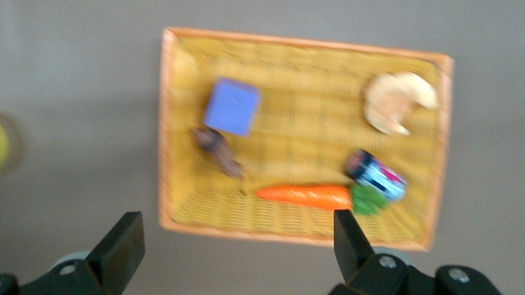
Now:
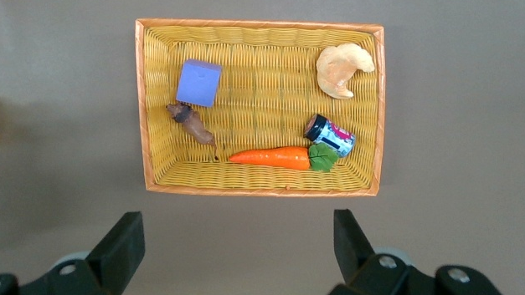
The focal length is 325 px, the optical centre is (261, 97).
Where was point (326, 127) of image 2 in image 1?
[372, 165]
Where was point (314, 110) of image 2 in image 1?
[359, 145]
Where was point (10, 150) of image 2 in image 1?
[4, 166]
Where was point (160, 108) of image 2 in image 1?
[184, 131]
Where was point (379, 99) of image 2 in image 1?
[439, 140]
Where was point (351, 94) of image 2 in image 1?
[404, 130]
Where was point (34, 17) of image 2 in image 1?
[46, 16]
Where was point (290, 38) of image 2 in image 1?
[339, 62]
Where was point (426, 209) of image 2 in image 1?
[475, 265]
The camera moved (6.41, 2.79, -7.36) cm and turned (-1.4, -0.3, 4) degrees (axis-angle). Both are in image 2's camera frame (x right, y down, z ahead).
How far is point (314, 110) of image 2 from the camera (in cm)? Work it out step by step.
Match in image 1: (359, 145)
Lens distortion: small
With the camera's turn undone = (359, 145) rotated by (1.4, 0.3, -4) degrees = (363, 130)
Parallax in x = 363 − 314 = 49 px
Pixels from centre = 363 − 261 = 102 px
Depth = (focal length × move right − pixels from centre × move ahead) ÷ parallax = (325 × 6.41 − 102 × (-7.36)) ÷ 49 = (2083.25 − (-750.72)) ÷ 49 = 2833.97 ÷ 49 = 57.8 cm
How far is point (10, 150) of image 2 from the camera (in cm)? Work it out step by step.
Match in image 1: (4, 166)
Lens distortion: small
With the camera's turn undone = (4, 166) rotated by (1.4, 0.3, -4) degrees = (13, 175)
Parallax in y = 175 − 150 = 25 px
Pixels from centre = 175 − 97 = 78 px
Depth = (focal length × move down − pixels from centre × move ahead) ÷ parallax = (325 × 2.79 − 78 × (-7.36)) ÷ 25 = (906.75 − (-574.08)) ÷ 25 = 1480.83 ÷ 25 = 59.2 cm
